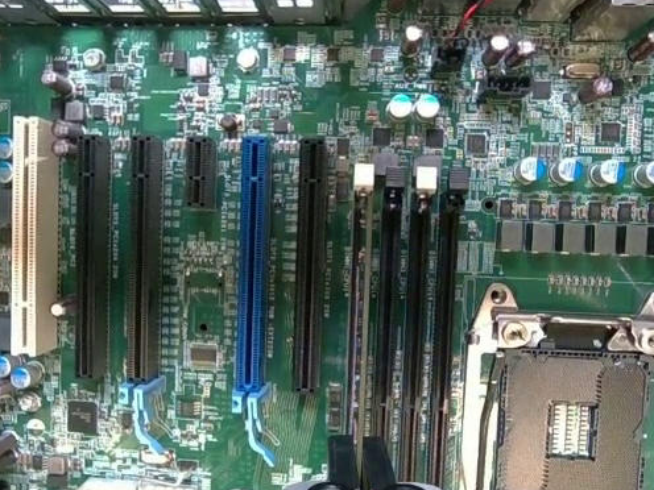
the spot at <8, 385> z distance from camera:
19.1 cm
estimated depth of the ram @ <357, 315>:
19.1 cm
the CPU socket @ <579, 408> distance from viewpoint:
18.6 cm
